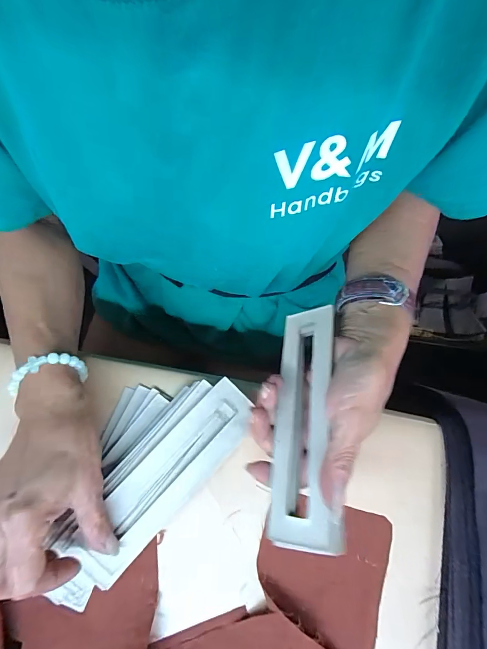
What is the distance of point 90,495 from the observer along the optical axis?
0.232 m

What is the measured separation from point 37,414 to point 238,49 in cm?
24.1

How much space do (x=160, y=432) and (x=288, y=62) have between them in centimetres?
24.8

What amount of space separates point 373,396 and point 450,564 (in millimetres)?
159

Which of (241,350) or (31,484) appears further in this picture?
(241,350)

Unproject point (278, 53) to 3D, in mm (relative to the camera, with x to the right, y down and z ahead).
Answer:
(15, -112, 142)

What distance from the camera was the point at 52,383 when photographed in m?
0.244

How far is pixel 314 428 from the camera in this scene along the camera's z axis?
0.225 m

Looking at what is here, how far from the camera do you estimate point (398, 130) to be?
181 millimetres

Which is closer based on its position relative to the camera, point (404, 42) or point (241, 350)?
point (404, 42)

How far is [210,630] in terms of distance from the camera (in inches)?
9.95

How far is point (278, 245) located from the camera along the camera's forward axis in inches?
9.10

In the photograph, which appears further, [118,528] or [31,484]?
[118,528]

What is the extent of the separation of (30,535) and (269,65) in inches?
10.69

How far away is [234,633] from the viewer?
24.9 cm

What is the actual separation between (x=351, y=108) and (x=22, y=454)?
10.78 inches

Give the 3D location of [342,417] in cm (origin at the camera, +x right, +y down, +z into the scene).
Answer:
(6.0, 5.6, 20.8)

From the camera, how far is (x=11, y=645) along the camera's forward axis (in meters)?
0.237

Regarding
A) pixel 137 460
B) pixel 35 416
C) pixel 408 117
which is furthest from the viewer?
pixel 137 460

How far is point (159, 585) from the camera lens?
0.853 feet

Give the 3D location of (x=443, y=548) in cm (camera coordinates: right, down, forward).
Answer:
(15.2, 17.0, 26.4)

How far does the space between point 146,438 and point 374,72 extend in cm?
27.0

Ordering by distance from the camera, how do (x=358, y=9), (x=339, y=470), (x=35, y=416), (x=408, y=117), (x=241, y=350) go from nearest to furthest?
(x=358, y=9), (x=408, y=117), (x=339, y=470), (x=35, y=416), (x=241, y=350)
